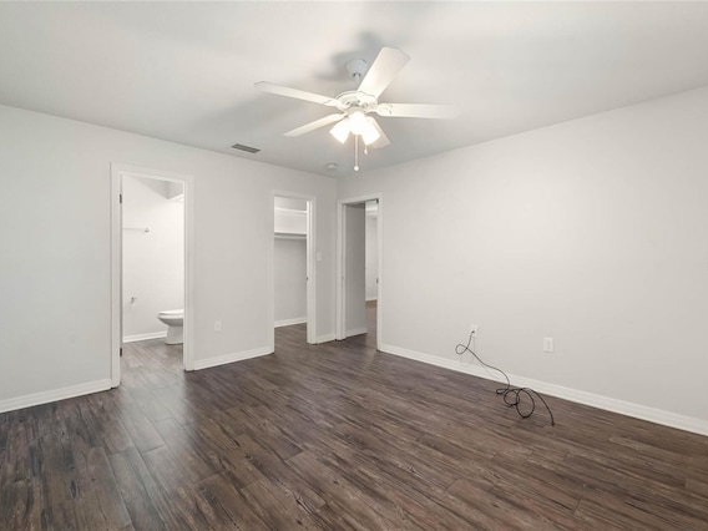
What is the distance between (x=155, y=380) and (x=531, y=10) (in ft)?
13.8

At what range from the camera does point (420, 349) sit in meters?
4.22

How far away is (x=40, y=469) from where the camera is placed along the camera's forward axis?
202cm

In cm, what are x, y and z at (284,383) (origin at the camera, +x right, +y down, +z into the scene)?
(-70, 120, 344)

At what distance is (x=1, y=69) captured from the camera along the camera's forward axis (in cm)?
223

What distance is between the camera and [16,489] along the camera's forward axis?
1.85 metres

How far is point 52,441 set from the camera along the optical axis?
7.61 ft

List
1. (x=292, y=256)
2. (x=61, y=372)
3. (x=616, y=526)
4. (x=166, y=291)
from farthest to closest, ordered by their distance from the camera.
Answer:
1. (x=292, y=256)
2. (x=166, y=291)
3. (x=61, y=372)
4. (x=616, y=526)

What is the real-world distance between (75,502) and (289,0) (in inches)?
108

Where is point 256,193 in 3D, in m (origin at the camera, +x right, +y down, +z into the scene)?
(-1.26, -0.92, 4.35)

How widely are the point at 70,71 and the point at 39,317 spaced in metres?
2.03

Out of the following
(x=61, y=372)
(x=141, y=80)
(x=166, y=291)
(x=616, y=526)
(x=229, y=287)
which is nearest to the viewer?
(x=616, y=526)

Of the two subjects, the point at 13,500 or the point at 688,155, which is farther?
the point at 688,155

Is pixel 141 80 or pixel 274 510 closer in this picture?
pixel 274 510

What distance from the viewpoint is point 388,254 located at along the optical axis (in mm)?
4586

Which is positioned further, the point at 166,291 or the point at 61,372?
the point at 166,291

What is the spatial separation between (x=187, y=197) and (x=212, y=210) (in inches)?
11.5

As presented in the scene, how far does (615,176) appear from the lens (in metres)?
2.81

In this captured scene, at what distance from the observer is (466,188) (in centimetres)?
377

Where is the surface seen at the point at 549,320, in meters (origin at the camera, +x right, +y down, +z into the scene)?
(1.84, 0.52, 3.18)

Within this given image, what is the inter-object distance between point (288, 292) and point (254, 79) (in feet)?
15.0

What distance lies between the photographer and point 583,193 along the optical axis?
9.75ft

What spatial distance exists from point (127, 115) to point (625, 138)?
419 centimetres
